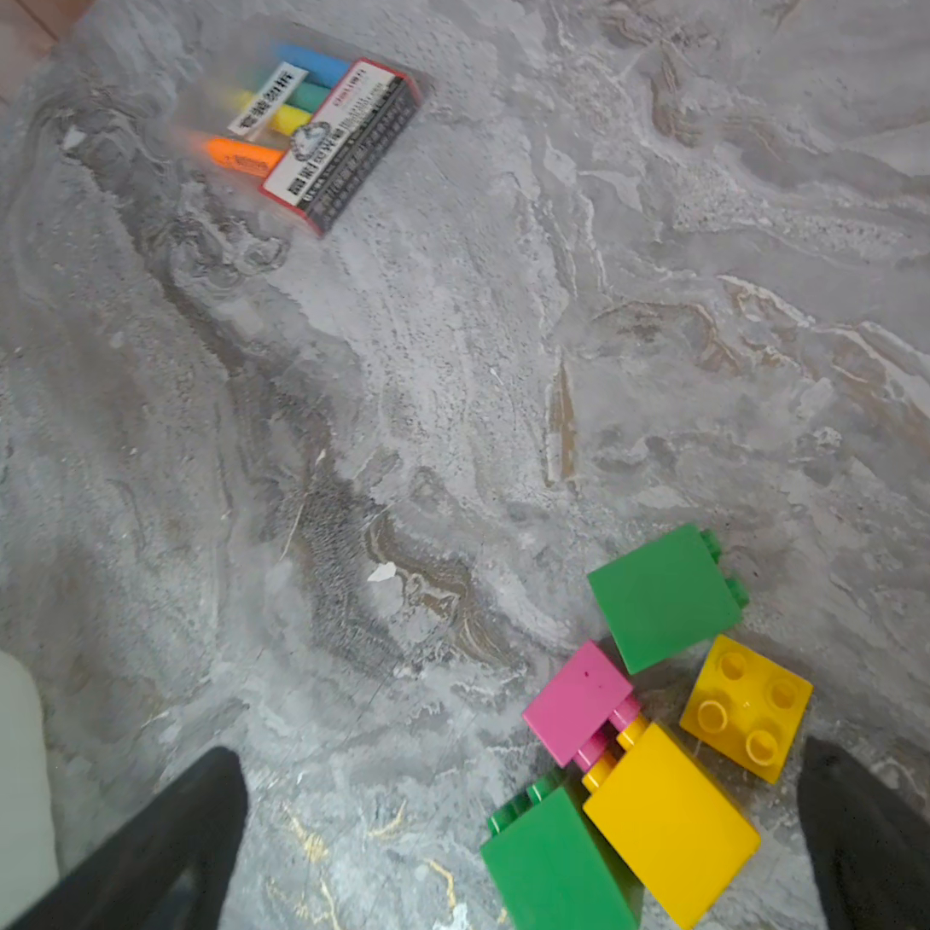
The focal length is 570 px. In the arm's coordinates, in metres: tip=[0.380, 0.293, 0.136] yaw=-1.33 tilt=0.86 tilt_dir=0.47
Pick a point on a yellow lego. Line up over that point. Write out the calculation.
Yellow lego: at (673, 824)
Spot straight below the gripper: (585, 731)
Gap right in the picture ≈ 0.024 m
Gap up in the picture ≈ -0.021 m
Picture right, in the arm's axes = (cos(yaw), sin(yaw)) = (cos(-1.33), sin(-1.33)) = (0.238, -0.971)
Picture up, in the arm's axes = (-sin(yaw), cos(yaw)) = (0.971, 0.238)
Move = gap right · picture right + gap up · picture up = 0.024 · (0.238, -0.971) + (-0.021) · (0.971, 0.238) = (-0.015, -0.028) m
New position = tip + move = (0.380, 0.293) + (-0.015, -0.028) = (0.365, 0.265) m
Length of the move = √((-0.015)² + (-0.028)²) = 0.032 m
Lined up before moving (within 0.02 m)? 0.032 ≥ 0.02, so no
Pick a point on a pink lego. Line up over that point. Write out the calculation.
Pink lego: at (579, 700)
Spot straight below the gripper: (585, 731)
Gap right in the picture ≈ -0.002 m
Gap up in the picture ≈ 0.009 m
Picture right, in the arm's axes = (cos(yaw), sin(yaw)) = (cos(-1.33), sin(-1.33)) = (0.238, -0.971)
Picture up, in the arm's axes = (-sin(yaw), cos(yaw)) = (0.971, 0.238)
Move = gap right · picture right + gap up · picture up = -0.002 · (0.238, -0.971) + 0.009 · (0.971, 0.238) = (0.008, 0.004) m
New position = tip + move = (0.380, 0.293) + (0.008, 0.004) = (0.388, 0.297) m
Length of the move = √(0.008² + 0.004²) = 0.009 m
Lined up before moving (within 0.02 m)? 0.009 < 0.02, so yes
